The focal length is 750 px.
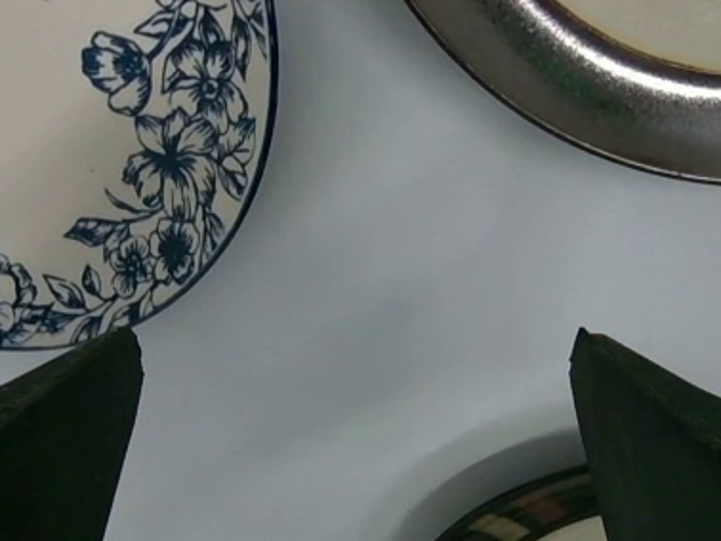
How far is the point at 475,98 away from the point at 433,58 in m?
0.017

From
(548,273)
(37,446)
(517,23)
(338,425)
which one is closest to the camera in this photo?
(37,446)

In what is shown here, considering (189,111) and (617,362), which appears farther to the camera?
(189,111)

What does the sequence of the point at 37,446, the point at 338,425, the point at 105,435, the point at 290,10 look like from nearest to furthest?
the point at 37,446 < the point at 105,435 < the point at 290,10 < the point at 338,425

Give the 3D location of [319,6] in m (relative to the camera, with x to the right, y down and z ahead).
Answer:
(-0.012, -0.076, 0.214)

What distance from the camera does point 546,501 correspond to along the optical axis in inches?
10.15

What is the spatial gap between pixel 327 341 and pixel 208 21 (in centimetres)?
11.5

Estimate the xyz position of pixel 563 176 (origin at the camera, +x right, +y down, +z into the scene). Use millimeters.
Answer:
(62, -29, 226)

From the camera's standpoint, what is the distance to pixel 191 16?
0.698ft

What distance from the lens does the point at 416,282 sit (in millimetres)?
250

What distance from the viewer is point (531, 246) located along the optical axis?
23.8 centimetres

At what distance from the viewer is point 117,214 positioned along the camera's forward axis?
246mm

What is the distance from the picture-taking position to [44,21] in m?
0.222

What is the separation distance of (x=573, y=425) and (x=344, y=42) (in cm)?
15.5

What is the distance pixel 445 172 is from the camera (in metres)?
0.232

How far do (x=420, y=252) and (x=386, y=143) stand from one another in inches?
1.51

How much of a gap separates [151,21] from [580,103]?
0.407ft

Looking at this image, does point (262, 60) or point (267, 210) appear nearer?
point (262, 60)

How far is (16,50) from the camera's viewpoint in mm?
228

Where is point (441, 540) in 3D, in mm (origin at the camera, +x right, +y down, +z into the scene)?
(29, 97, 268)

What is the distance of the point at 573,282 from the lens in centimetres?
24.2

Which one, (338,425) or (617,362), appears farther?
(338,425)
